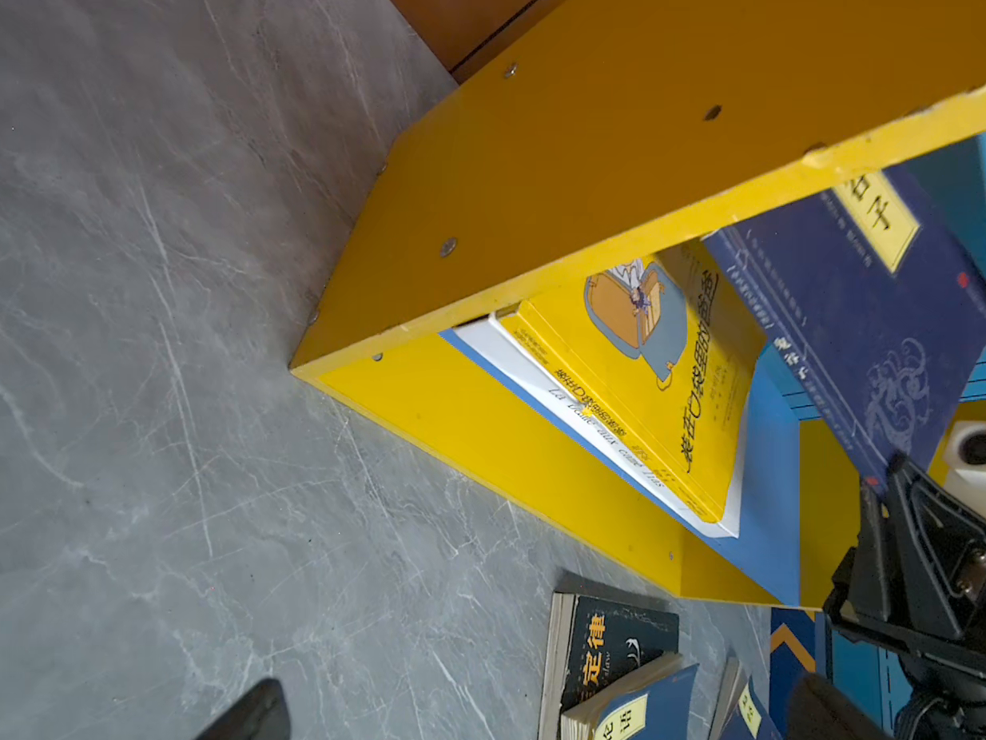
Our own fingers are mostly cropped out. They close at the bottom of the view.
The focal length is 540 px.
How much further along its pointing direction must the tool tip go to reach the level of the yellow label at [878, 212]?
About 20.9 cm along the axis.

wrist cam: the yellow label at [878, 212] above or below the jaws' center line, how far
Move 4.7 cm up.

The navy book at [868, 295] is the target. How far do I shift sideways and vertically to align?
15.7 cm to the right and 1.6 cm up in the gripper frame.

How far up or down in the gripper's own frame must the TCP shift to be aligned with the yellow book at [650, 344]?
The up/down offset of the yellow book at [650, 344] from the tool axis, in the gripper frame, is 2.1 cm down.

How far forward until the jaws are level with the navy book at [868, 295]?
About 18.5 cm.

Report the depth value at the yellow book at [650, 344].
About 30.2 cm.

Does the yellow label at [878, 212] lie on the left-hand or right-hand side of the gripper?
That's right.

